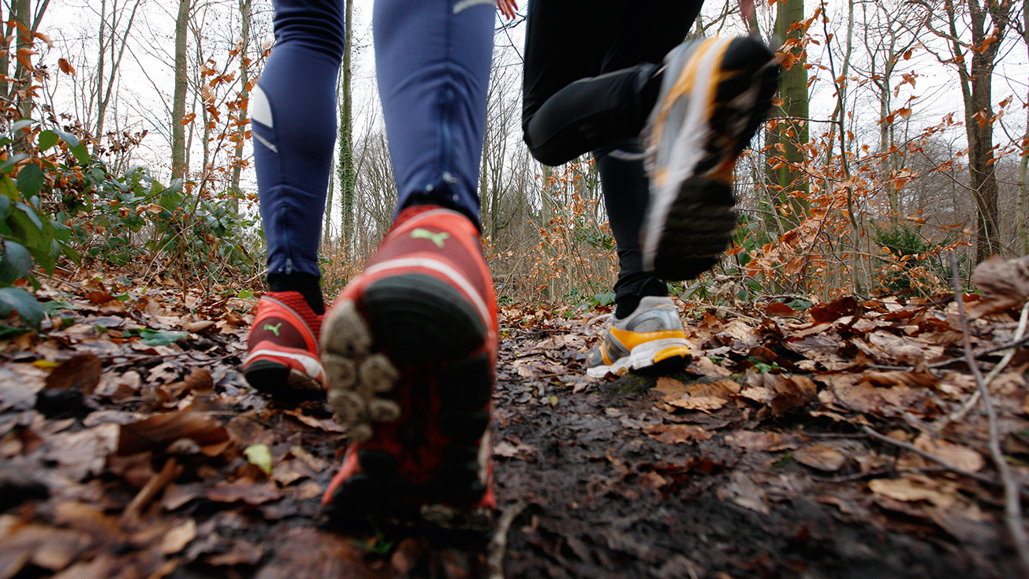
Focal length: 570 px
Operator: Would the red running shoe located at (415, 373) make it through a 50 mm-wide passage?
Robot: No.
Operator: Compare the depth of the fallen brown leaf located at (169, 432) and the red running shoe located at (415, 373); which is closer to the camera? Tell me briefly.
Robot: That's the red running shoe.
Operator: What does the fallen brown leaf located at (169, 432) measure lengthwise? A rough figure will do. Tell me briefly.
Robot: About 89 mm, I think.
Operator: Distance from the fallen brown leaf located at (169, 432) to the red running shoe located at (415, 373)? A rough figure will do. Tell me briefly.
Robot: 244 mm or so.
